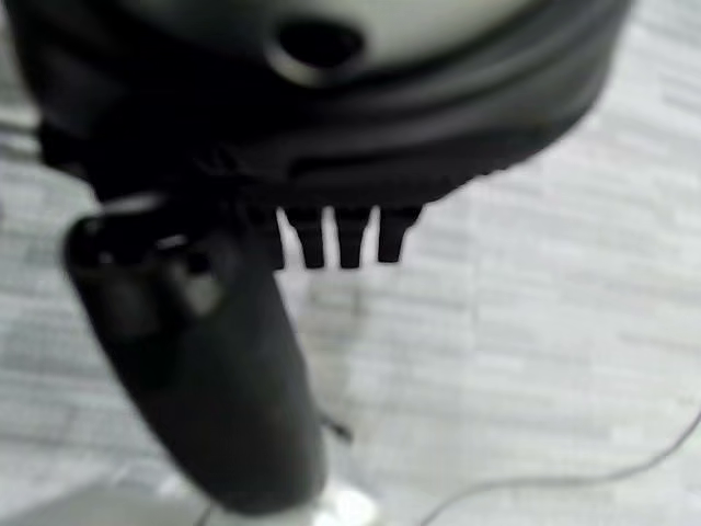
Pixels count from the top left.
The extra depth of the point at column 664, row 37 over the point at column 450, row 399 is 30cm.
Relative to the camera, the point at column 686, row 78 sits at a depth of 88cm.
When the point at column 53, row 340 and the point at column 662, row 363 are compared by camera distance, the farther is the point at column 662, row 363.
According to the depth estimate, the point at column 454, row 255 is 67cm from the camera.
